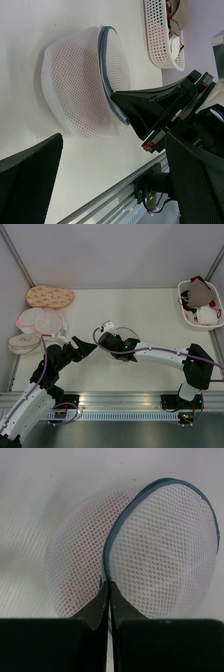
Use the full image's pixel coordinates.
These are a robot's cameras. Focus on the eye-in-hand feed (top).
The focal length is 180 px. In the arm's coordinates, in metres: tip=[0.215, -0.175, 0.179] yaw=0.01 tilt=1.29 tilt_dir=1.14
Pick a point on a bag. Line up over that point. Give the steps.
Bag: pixel (74, 89)
Spot straight below the gripper: (7, 140)
Gap right in the image: about 0.059 m
Gap up in the image: about 0.075 m
Image right, in the arm's axes = (cos(yaw), sin(yaw)) = (cos(0.01), sin(0.01)) = (1.000, 0.010)
Image up, in the arm's axes = (-sin(yaw), cos(yaw)) = (-0.010, 1.000)
Move = gap right * image right + gap up * image up = 0.059 * (1.000, 0.010) + 0.075 * (-0.010, 1.000) = (0.058, 0.076) m
New position = tip + move = (0.215, -0.175) + (0.058, 0.076) = (0.273, -0.099) m
Distance to move = sqrt(0.058^2 + 0.076^2) = 0.096 m
Lined up before the move (within 0.02 m)? 0.096 >= 0.02, so no
